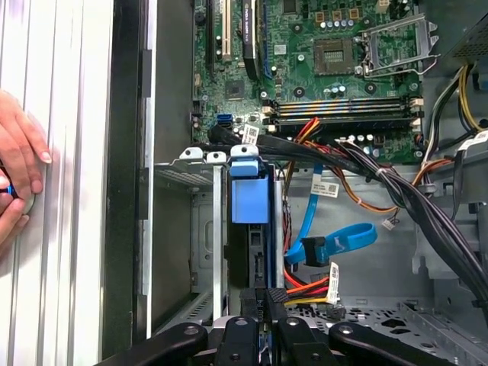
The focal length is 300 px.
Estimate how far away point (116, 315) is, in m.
0.173
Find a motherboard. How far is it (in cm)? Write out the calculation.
Pixel: (280, 64)
Edges: (194, 81), (420, 81)
Size in the image = 420 - 194 = 226 px
Physical size: about 24.2 cm
Depth = focal length * physical size / size in the image = 300 * 24.2 / 226 = 32.1 cm
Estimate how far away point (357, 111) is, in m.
0.307
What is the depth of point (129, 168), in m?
0.180
